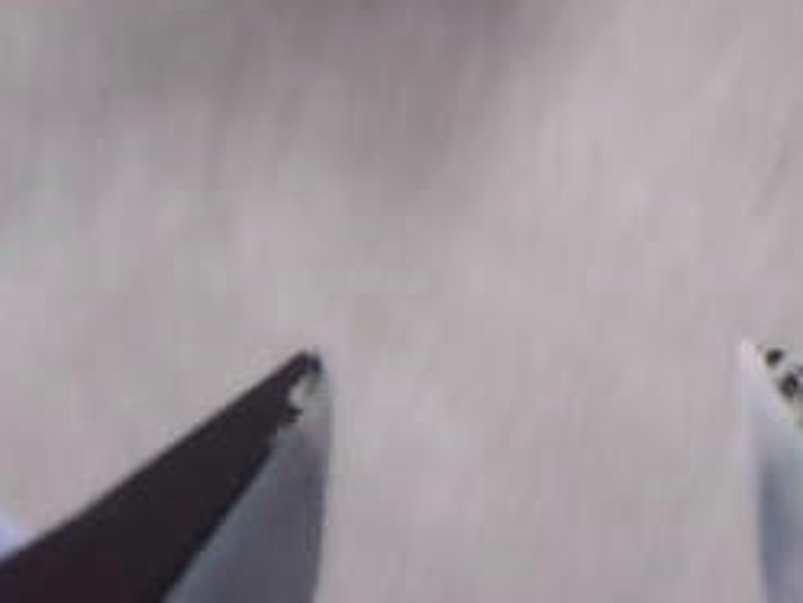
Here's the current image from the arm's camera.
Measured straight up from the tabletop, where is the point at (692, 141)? About 0.0 centimetres
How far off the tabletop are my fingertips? About 36.2 centimetres
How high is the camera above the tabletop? About 49.2 centimetres
